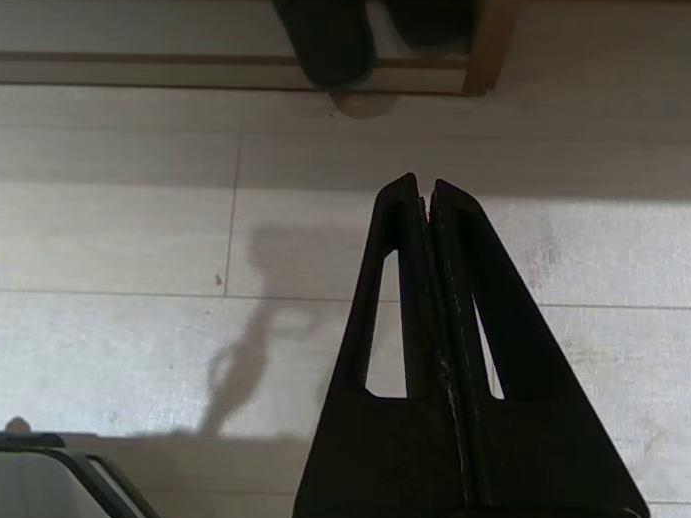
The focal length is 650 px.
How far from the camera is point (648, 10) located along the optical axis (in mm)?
777

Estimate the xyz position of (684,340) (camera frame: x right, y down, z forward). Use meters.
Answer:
(0.364, 0.087, 0.679)

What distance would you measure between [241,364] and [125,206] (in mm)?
227

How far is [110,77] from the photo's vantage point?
0.751 m

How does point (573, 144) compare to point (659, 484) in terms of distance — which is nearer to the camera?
point (659, 484)

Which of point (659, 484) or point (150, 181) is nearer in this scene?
point (659, 484)

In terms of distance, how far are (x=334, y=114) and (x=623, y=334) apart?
0.409m

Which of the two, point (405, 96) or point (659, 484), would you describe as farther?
point (405, 96)

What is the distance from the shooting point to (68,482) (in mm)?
430

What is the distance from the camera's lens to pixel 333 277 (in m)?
0.712

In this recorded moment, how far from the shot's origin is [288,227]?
728 mm

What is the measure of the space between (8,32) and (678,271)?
790mm

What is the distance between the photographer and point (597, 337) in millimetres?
683

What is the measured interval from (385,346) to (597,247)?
0.267 m

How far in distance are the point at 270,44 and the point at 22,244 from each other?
356 mm

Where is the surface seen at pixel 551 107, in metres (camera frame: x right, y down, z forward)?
(0.246, -0.183, 0.751)

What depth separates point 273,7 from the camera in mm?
707

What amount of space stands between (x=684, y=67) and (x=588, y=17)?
13.3 centimetres

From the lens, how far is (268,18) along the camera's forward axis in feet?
2.310

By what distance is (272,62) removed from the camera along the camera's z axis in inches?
27.71

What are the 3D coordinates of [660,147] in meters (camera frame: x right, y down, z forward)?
(0.371, -0.132, 0.733)
